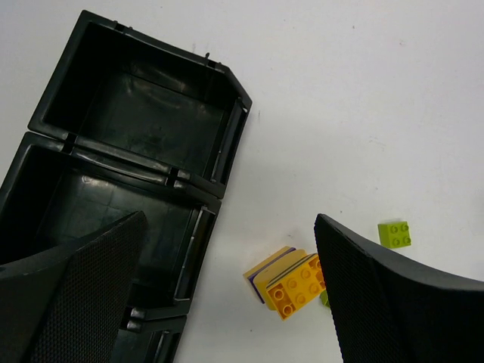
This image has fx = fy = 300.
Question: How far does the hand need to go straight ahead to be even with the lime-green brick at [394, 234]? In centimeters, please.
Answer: 11.0 cm

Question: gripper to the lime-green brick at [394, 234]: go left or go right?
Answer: right

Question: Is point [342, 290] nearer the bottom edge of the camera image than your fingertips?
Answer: yes

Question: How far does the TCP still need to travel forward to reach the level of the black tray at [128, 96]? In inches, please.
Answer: 8.2 in

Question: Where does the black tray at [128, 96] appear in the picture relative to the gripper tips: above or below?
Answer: above

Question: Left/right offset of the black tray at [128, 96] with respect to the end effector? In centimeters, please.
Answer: left by 12.5 cm

